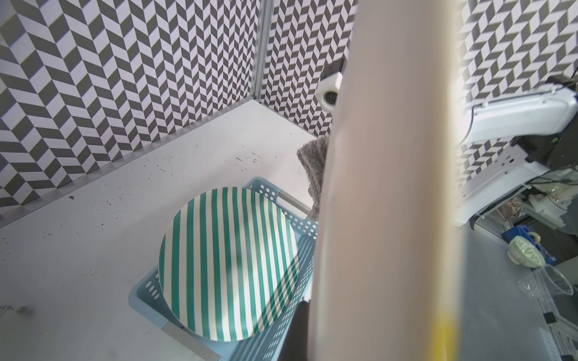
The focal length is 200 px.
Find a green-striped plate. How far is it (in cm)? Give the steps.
Position in the image: (228, 262)
Opposite edges: (158, 267), (298, 261)
Span in the image = √((298 − 158)² + (267 − 261)²) = 140 px
True span ≈ 24.2 cm
Distance = focal length × true span / span in the image = 200 × 24.2 / 140 = 34.6 cm
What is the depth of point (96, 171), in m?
0.44
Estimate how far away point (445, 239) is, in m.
0.07
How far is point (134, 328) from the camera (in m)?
0.31
